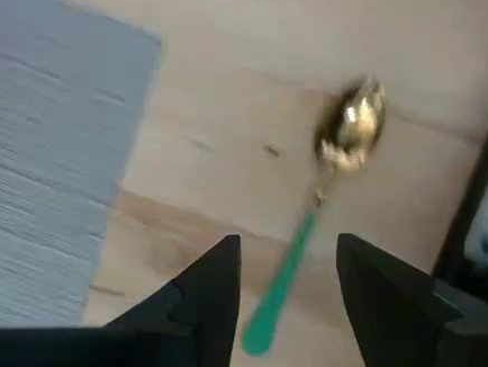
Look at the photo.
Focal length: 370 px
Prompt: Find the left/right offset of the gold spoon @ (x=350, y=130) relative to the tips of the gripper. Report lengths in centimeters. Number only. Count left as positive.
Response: -4.4

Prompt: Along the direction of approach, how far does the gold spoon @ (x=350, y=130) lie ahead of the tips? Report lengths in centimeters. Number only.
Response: 10.6

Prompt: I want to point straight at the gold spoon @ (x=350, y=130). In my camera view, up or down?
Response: up

